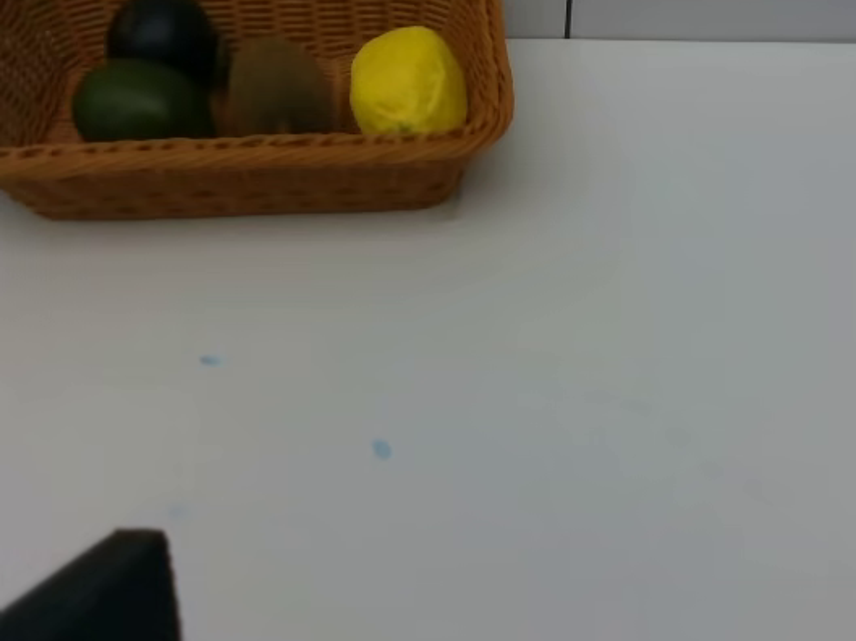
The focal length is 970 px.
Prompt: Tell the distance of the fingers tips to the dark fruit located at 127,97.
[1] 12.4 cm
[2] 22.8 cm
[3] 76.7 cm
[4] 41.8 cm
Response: [4] 41.8 cm

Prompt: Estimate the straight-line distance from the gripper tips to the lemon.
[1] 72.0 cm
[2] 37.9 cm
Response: [2] 37.9 cm

